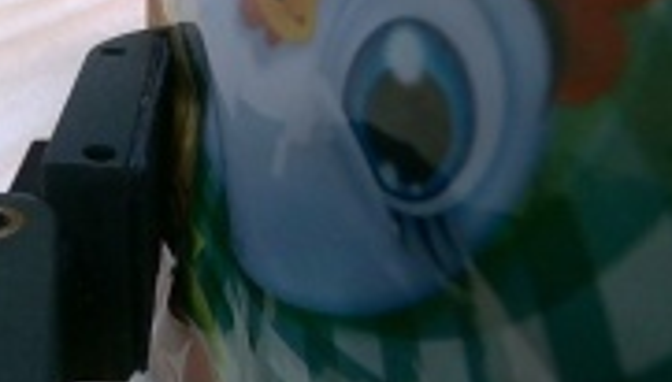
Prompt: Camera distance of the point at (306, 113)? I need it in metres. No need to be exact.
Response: 0.07 meters

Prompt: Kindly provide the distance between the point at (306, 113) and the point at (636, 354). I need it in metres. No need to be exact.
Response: 0.03 meters

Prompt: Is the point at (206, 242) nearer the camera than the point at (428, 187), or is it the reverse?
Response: the point at (428, 187)

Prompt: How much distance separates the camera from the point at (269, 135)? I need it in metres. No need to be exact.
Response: 0.08 meters

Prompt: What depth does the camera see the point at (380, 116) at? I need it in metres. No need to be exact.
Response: 0.06 meters

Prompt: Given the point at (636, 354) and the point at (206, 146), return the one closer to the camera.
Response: the point at (636, 354)

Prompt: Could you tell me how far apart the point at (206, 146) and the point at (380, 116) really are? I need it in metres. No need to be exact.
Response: 0.03 meters

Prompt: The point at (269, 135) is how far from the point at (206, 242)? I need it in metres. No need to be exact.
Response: 0.02 meters

